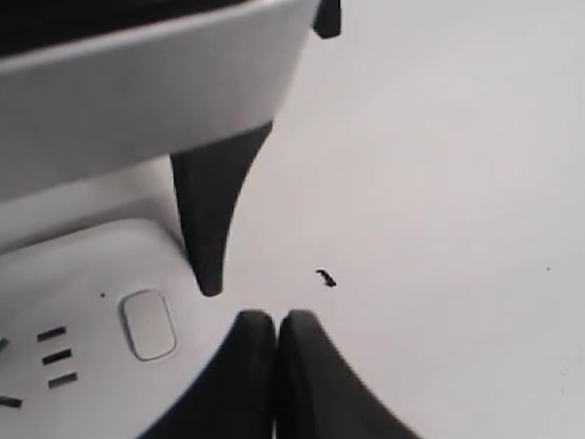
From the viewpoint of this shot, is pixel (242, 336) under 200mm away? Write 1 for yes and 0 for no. 1
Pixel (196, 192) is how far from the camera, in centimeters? From where the picture was taken, pixel (196, 192) is about 16cm away.
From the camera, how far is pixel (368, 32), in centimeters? Along the camera's viewing axis, pixel (368, 32) is 25cm out.
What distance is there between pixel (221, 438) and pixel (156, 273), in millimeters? Between pixel (221, 438) and pixel (156, 273), the distance is 121mm.
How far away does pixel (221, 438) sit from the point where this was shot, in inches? Pixel (221, 438) appears at a camera distance of 3in.
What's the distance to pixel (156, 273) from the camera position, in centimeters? The distance between the lens and pixel (156, 273) is 19cm.
